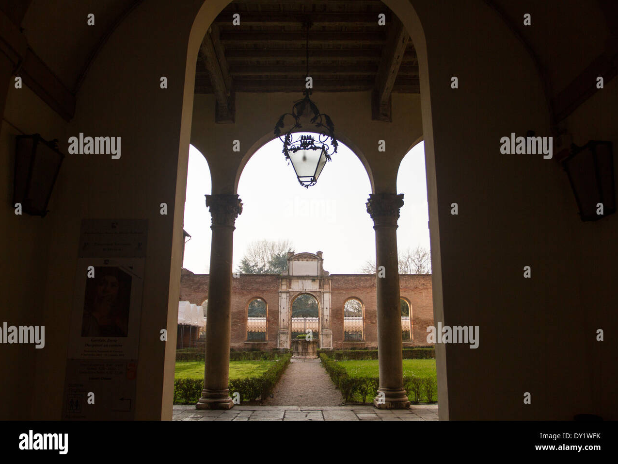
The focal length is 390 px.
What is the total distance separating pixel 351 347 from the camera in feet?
79.7

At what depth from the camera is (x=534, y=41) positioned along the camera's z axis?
3377mm

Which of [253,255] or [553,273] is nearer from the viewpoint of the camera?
[553,273]

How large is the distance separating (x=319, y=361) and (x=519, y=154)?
18.2m

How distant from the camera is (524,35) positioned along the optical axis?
11.3ft

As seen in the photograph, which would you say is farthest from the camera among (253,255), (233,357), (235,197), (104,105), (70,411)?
(253,255)

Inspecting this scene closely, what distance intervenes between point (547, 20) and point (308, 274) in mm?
23248

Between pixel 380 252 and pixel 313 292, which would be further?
pixel 313 292

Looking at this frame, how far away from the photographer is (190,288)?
990 inches

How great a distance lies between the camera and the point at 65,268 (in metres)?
3.03

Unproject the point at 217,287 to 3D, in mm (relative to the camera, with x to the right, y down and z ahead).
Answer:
(-1671, 1008, 7155)

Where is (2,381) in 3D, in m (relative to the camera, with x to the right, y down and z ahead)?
(-2.05, 1.00, 2.61)

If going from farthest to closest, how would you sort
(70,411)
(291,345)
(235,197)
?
1. (291,345)
2. (235,197)
3. (70,411)

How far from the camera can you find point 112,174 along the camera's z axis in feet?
10.4

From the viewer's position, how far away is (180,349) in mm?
22060

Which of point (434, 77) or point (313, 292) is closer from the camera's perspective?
point (434, 77)

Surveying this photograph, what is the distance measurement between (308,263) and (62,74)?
23.4 m

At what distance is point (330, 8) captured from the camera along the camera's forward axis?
5.89 m

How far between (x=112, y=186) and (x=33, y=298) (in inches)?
39.5

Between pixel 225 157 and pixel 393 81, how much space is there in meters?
3.48

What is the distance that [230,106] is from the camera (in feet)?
25.6

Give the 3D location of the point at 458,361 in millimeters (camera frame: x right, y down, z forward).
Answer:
(1081, 939, 2824)
